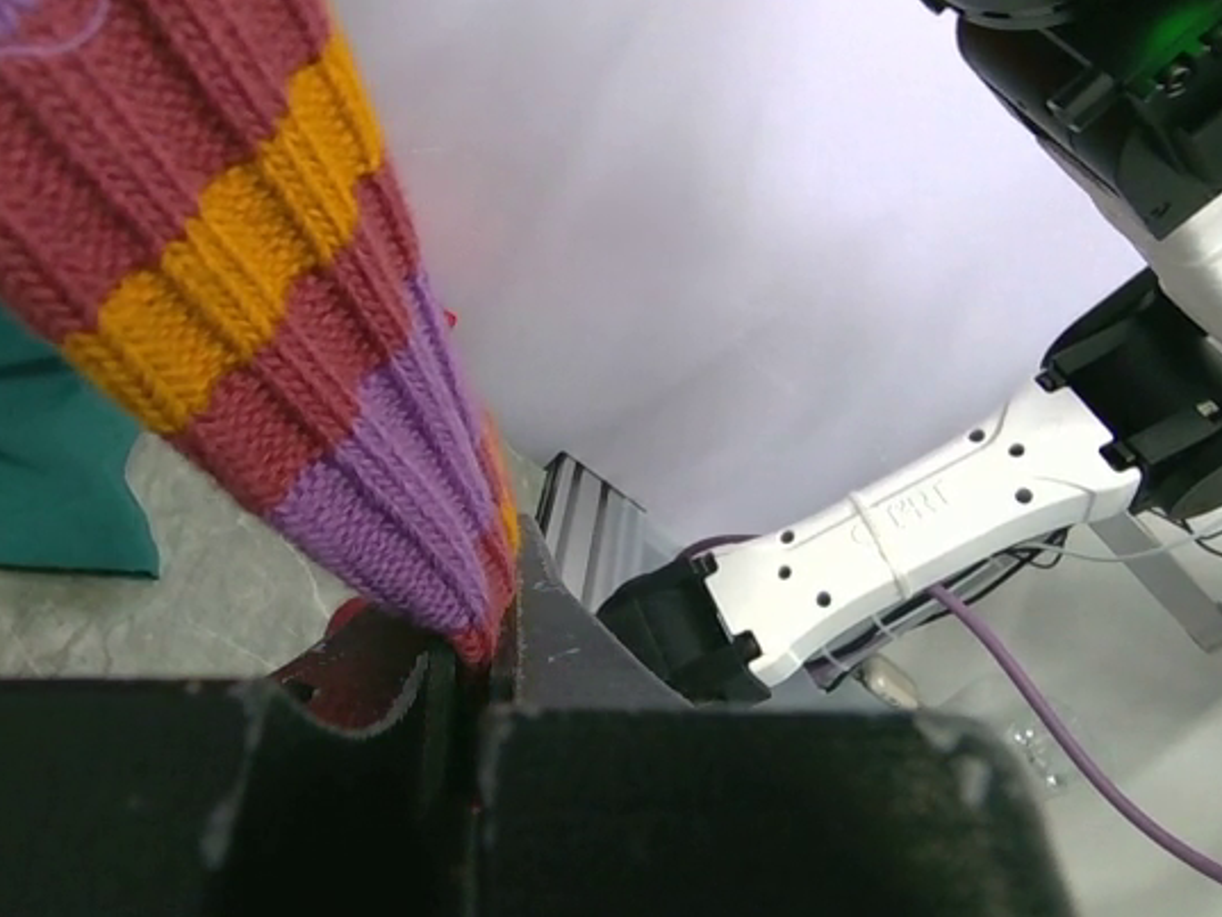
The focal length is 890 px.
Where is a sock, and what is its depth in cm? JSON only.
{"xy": [265, 303], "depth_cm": 6.4}
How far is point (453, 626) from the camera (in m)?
0.086
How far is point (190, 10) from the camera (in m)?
0.055
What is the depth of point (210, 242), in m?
0.060
